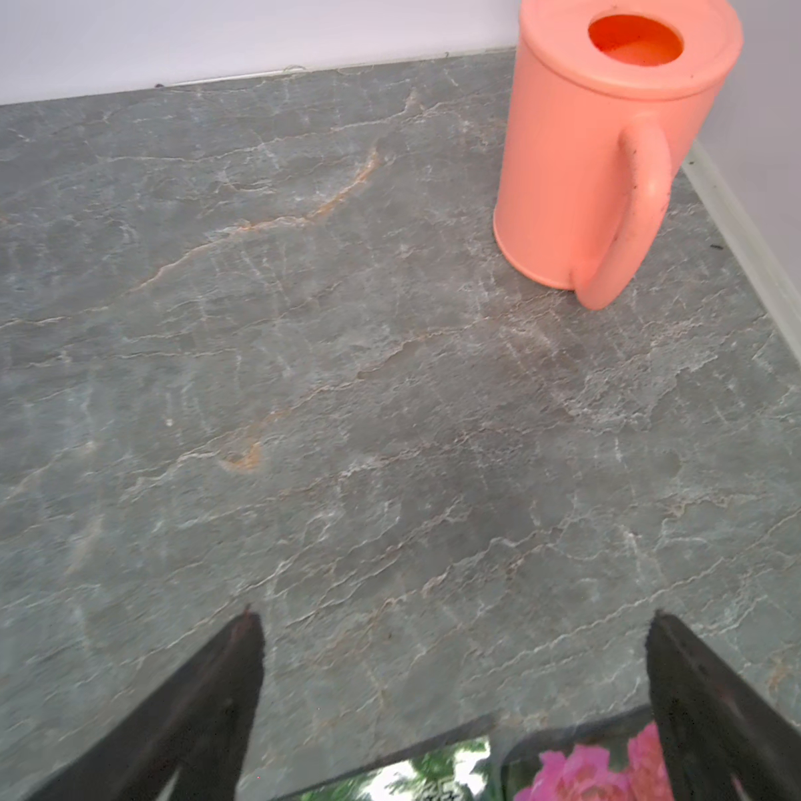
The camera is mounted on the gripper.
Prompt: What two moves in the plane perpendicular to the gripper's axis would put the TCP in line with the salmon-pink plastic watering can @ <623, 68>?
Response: 6.6cm right; 11.5cm up

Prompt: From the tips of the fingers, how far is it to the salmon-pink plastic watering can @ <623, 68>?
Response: 19.9cm

